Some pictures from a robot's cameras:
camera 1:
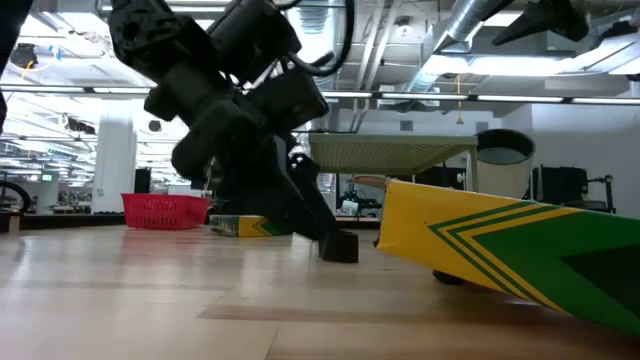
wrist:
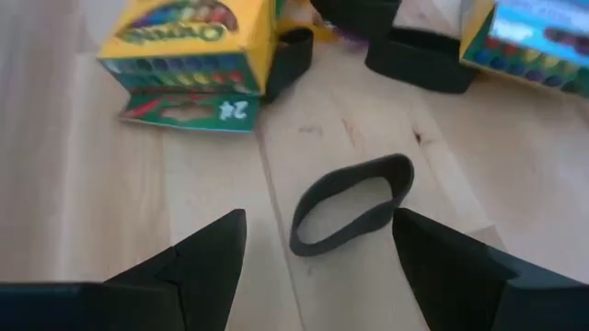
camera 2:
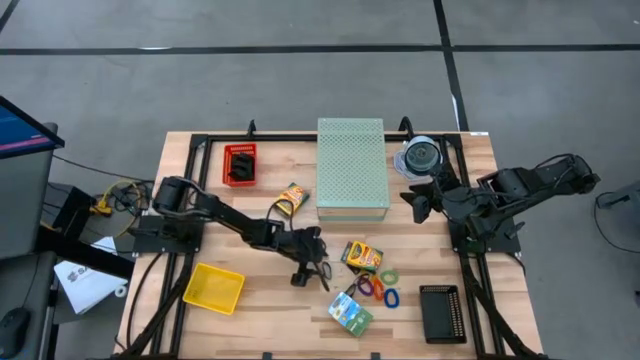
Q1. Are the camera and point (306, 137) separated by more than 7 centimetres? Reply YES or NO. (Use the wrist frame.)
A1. YES.

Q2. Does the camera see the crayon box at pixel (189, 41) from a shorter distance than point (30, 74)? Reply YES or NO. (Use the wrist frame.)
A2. YES.

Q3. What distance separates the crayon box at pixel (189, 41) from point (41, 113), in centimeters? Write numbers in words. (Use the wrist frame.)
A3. Nine centimetres.

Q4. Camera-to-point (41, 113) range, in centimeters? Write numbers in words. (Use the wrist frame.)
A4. Fifteen centimetres.

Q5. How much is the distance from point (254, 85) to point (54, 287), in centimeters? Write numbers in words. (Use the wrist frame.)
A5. Eleven centimetres.

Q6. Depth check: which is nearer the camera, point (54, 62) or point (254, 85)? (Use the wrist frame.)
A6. Point (254, 85).

